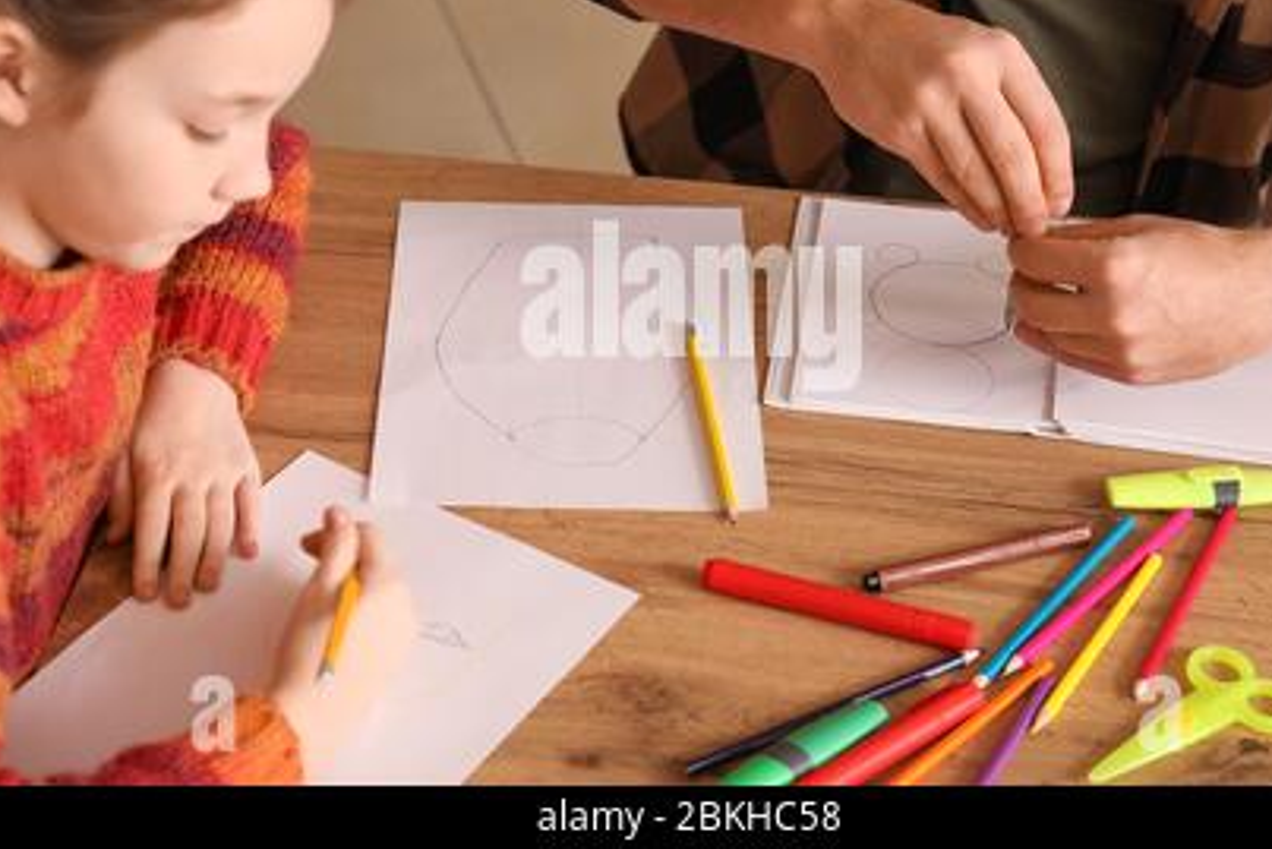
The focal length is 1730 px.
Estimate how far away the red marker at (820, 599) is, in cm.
78.3
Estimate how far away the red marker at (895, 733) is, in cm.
72.7
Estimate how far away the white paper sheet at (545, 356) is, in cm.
89.5
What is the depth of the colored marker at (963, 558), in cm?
81.0
